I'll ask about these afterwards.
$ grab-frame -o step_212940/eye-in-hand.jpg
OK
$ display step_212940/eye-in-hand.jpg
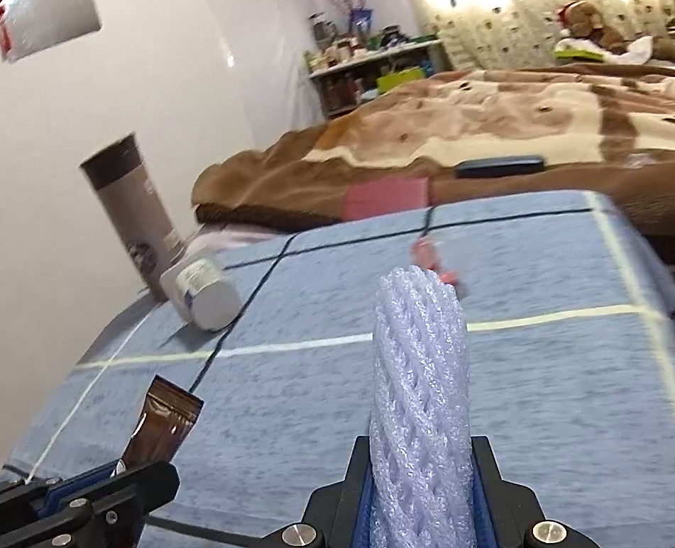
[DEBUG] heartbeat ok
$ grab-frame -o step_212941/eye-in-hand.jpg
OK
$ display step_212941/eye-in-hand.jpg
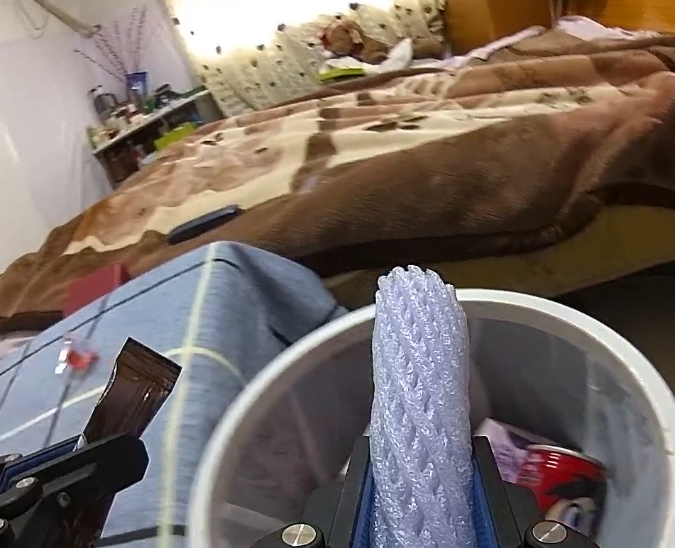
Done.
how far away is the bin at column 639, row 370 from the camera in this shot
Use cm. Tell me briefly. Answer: It's roughly 16 centimeters from the lens.
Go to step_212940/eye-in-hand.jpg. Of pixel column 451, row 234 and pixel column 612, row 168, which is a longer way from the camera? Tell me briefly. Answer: Pixel column 612, row 168 is deeper.
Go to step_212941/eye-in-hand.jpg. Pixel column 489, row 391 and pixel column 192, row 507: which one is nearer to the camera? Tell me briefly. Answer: That's pixel column 192, row 507.
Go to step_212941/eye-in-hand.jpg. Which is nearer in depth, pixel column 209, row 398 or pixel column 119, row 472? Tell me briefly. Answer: Going with pixel column 119, row 472.
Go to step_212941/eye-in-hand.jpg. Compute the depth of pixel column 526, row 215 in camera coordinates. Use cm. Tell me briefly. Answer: Pixel column 526, row 215 sits about 55 centimeters away.
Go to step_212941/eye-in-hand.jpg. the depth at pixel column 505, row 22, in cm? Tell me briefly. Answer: Somewhere near 161 centimeters.
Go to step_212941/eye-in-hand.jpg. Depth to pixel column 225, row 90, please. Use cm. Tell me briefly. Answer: Around 237 centimeters.
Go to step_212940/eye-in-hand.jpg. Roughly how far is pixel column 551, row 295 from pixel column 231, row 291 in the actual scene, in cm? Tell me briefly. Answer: Around 26 centimeters.
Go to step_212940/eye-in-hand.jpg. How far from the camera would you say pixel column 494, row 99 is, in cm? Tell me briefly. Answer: 93 centimeters.
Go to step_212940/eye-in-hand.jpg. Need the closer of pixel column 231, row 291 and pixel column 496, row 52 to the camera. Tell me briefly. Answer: Pixel column 231, row 291, I think.
